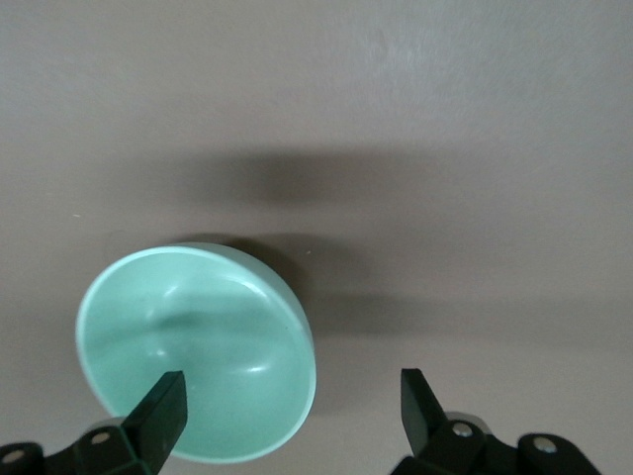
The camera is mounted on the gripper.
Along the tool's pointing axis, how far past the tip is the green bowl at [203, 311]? 0.093 meters or so.
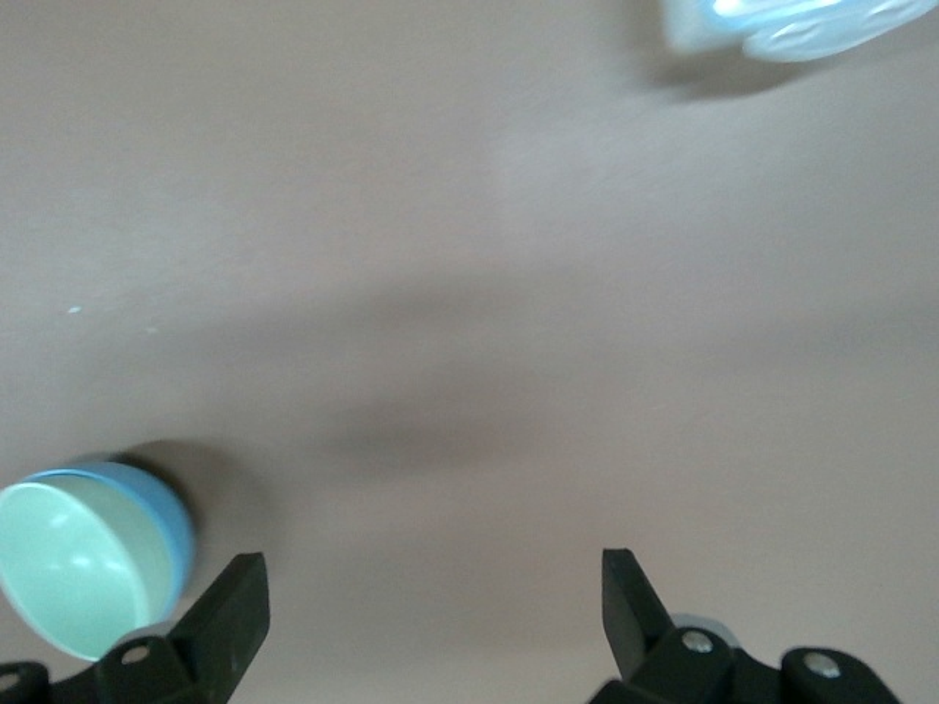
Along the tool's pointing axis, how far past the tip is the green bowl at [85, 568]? 0.249 meters or so.
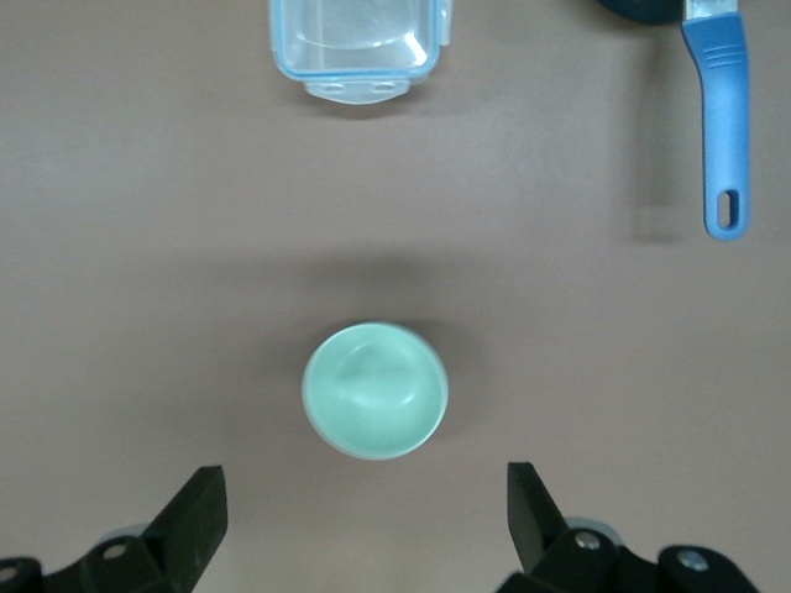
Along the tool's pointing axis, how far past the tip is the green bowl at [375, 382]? 0.327 meters or so.
